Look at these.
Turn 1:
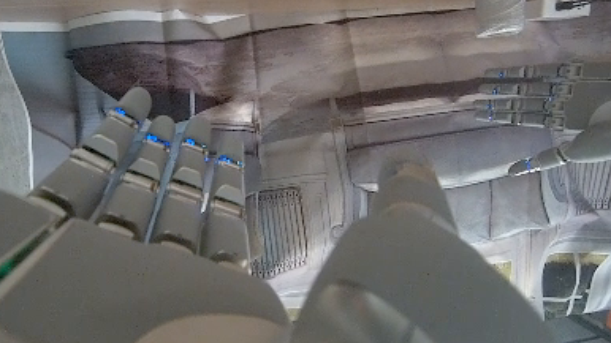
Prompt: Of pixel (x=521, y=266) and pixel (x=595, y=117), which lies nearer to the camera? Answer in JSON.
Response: {"value": "pixel (x=595, y=117)"}

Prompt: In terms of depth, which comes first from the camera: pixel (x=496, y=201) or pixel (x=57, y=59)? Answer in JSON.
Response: {"value": "pixel (x=57, y=59)"}

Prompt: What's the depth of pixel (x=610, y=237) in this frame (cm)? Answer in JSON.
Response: {"value_cm": 122.3}

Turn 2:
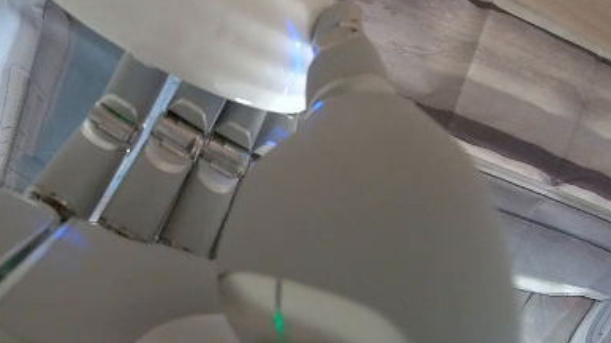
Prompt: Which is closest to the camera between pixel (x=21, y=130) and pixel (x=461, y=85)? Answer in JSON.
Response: {"value": "pixel (x=21, y=130)"}

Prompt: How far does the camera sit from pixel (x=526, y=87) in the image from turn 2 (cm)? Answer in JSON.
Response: {"value_cm": 68.4}

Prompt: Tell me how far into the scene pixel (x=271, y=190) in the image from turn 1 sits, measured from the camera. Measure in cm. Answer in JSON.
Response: {"value_cm": 83.8}

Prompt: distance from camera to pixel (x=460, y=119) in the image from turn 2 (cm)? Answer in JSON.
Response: {"value_cm": 65.0}

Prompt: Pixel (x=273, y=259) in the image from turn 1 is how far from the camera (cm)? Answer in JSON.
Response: {"value_cm": 82.0}

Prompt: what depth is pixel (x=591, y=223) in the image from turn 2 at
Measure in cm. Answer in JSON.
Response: {"value_cm": 80.1}

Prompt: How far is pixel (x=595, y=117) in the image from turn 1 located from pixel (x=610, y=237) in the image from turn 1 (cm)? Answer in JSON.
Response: {"value_cm": 85.4}

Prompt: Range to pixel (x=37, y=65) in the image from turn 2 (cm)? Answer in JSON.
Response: {"value_cm": 47.7}

